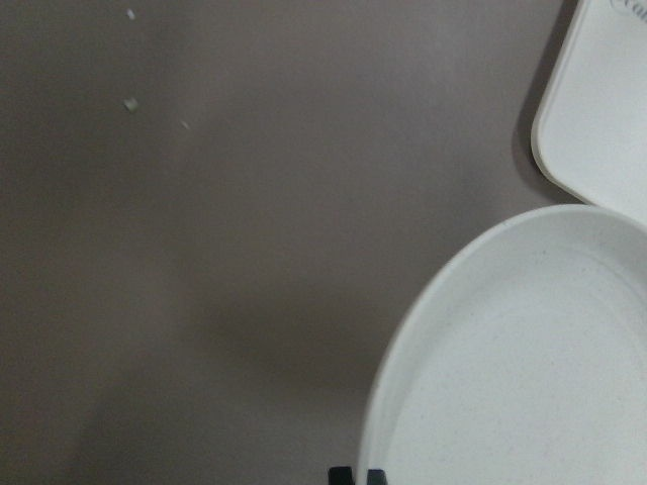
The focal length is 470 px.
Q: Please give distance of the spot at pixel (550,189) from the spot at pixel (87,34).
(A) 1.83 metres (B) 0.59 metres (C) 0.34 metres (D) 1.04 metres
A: C
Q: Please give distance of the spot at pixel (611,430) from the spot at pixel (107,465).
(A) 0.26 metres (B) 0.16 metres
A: A
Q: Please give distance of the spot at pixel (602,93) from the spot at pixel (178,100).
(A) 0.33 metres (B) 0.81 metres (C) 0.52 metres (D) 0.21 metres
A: A
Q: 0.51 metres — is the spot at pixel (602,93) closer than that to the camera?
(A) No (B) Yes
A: B
